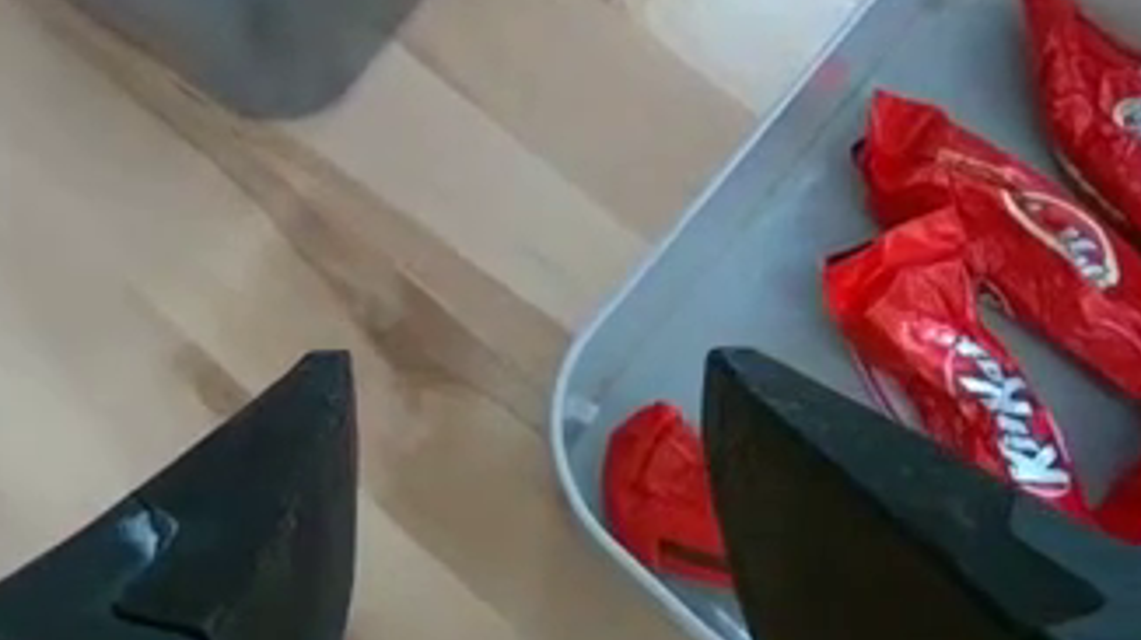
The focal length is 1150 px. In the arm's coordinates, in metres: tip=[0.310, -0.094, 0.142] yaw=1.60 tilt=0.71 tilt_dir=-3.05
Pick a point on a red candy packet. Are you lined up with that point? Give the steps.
Red candy packet: pixel (663, 526)
Going straight down, the gripper lands at: (536, 530)
Error right in the picture ≈ 0.025 m
Error up in the picture ≈ 0.000 m
Picture right, in the arm's axes = (cos(yaw), sin(yaw)) = (cos(1.60), sin(1.60)) = (-0.029, 1.000)
Picture up, in the arm's axes = (-sin(yaw), cos(yaw)) = (-1.000, -0.029)
Move = error right · picture right + error up · picture up = 0.025 · (-0.029, 1.000) + 0.000 · (-1.000, -0.029) = (-0.001, 0.025) m
New position = tip + move = (0.310, -0.094) + (-0.001, 0.025) = (0.309, -0.069) m
Length of the move = √((-0.001)² + 0.025²) = 0.025 m
Lined up (within 0.02 m)? 0.025 ≥ 0.02, so no
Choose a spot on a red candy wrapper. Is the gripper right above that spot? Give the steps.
Red candy wrapper: pixel (1114, 113)
Going straight down, the gripper lands at: (536, 530)
Error right in the picture ≈ 0.133 m
Error up in the picture ≈ 0.090 m
Picture right, in the arm's axes = (cos(yaw), sin(yaw)) = (cos(1.60), sin(1.60)) = (-0.029, 1.000)
Picture up, in the arm's axes = (-sin(yaw), cos(yaw)) = (-1.000, -0.029)
Move = error right · picture right + error up · picture up = 0.133 · (-0.029, 1.000) + 0.090 · (-1.000, -0.029) = (-0.094, 0.130) m
New position = tip + move = (0.310, -0.094) + (-0.094, 0.130) = (0.216, 0.036) m
Length of the move = √((-0.094)² + 0.130²) = 0.160 m
Lined up (within 0.02 m)? 0.160 ≥ 0.02, so no
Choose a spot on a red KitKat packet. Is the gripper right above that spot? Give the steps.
Red KitKat packet: pixel (1076, 281)
Going straight down, the gripper lands at: (536, 530)
Error right in the picture ≈ 0.119 m
Error up in the picture ≈ 0.052 m
Picture right, in the arm's axes = (cos(yaw), sin(yaw)) = (cos(1.60), sin(1.60)) = (-0.029, 1.000)
Picture up, in the arm's axes = (-sin(yaw), cos(yaw)) = (-1.000, -0.029)
Move = error right · picture right + error up · picture up = 0.119 · (-0.029, 1.000) + 0.052 · (-1.000, -0.029) = (-0.055, 0.117) m
New position = tip + move = (0.310, -0.094) + (-0.055, 0.117) = (0.255, 0.023) m
Length of the move = √((-0.055)² + 0.117²) = 0.129 m
Lined up (within 0.02 m)? 0.129 ≥ 0.02, so no
